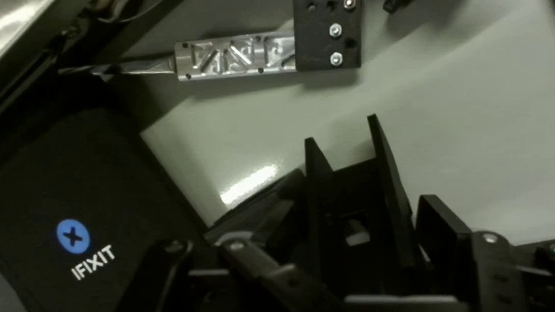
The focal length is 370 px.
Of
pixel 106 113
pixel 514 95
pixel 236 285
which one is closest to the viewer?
pixel 236 285

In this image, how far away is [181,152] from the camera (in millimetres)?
222

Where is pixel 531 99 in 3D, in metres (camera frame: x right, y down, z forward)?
(0.112, -0.025, 0.162)

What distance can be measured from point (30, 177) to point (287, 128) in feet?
0.48

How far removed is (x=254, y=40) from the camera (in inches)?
7.24

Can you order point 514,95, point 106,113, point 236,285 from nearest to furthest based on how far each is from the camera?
point 236,285, point 514,95, point 106,113

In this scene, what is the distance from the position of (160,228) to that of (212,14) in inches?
4.66

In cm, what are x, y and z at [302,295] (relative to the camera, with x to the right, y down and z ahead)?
(0.6, 3.3, 8.8)

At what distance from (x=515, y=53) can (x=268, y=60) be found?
4.36 inches

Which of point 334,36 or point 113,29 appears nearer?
point 334,36

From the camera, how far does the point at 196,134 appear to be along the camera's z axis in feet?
0.71

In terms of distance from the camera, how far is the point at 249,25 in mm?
195

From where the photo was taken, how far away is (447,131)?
17.5 centimetres

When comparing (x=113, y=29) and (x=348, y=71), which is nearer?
(x=348, y=71)

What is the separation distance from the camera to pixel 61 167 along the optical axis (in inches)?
8.10

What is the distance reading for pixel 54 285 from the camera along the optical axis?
0.744ft

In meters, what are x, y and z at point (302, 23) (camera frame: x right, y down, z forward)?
(0.011, -0.060, 0.171)

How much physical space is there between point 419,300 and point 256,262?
45mm

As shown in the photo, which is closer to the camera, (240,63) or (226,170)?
(240,63)

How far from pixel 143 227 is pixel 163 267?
109mm

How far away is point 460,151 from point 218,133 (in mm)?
126

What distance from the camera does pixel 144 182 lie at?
20.5 cm

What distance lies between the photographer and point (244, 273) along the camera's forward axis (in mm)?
108
